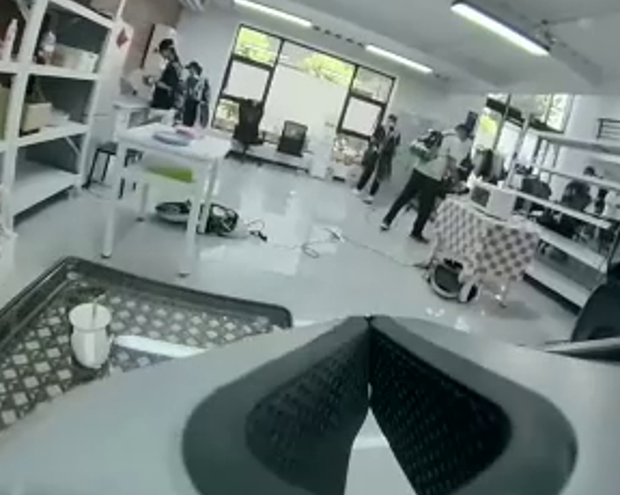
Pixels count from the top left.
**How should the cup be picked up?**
Grip it gently around its sides and keep it upright in case there is something inside.

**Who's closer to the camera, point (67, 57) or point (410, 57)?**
Point (67, 57).

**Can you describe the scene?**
A black gripper is in the foreground of a bright room with a shiny pale floor and large windows at the back. Several people are standing around, with shelves along the sides, tables, and cables on the floor. A dark patterned tray sits near the gripper at lower left.

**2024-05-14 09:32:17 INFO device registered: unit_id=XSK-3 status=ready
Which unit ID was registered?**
The registered unit ID is XSK-3.

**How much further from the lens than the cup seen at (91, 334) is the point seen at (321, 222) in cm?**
Just about 340 centimetres.

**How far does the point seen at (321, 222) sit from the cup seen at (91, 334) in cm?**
Just about 347 centimetres.

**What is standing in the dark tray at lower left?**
A white cup

